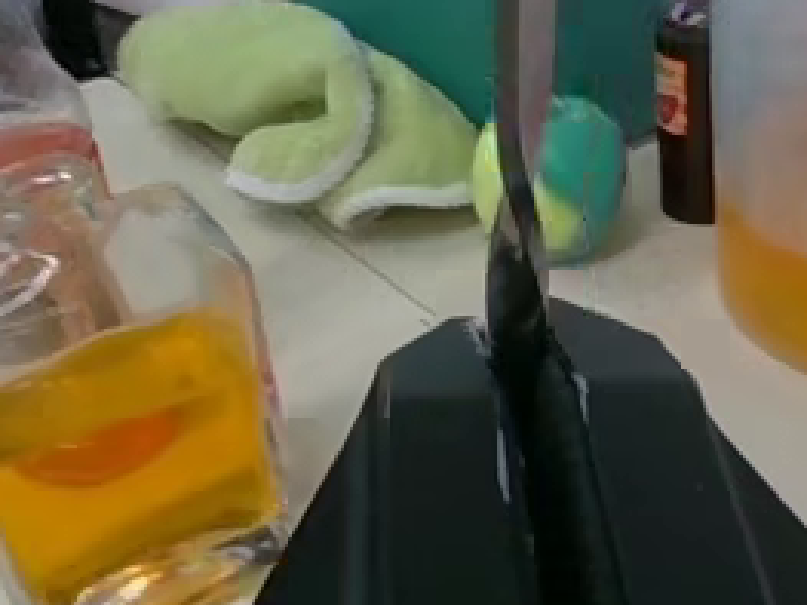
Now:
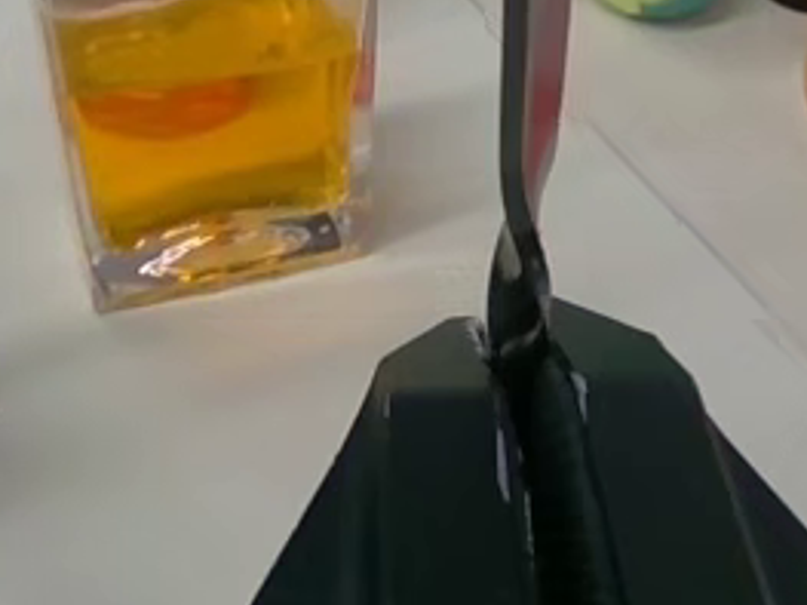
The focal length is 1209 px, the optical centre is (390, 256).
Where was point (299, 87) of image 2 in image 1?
[216, 409]
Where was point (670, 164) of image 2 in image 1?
hidden
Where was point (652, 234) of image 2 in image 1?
hidden
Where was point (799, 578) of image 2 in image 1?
on the gripper
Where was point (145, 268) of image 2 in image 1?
out of view
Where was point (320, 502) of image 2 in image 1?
on the gripper
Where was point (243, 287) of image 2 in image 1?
out of view
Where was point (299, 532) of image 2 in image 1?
on the gripper
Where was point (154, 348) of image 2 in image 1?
out of view
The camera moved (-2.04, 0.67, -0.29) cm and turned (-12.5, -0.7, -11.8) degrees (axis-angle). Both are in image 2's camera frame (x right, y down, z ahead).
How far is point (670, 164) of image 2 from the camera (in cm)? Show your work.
Same point in image 1: hidden, so can't triangulate
Estimated depth: about 42.4 cm
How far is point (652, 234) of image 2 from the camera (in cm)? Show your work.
Same point in image 1: hidden, so can't triangulate
Estimated depth: about 39.7 cm
